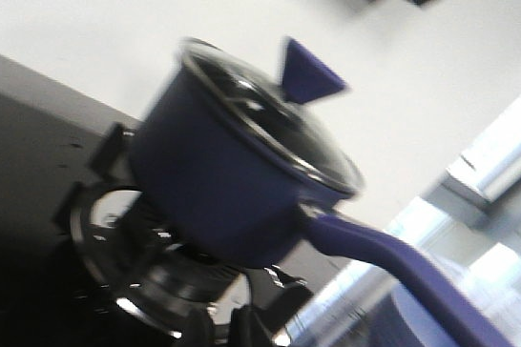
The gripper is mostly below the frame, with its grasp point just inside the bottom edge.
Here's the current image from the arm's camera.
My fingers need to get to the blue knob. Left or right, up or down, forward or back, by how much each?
right by 0.062 metres, up by 0.045 metres, forward by 0.236 metres
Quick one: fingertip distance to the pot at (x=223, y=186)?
~0.179 metres
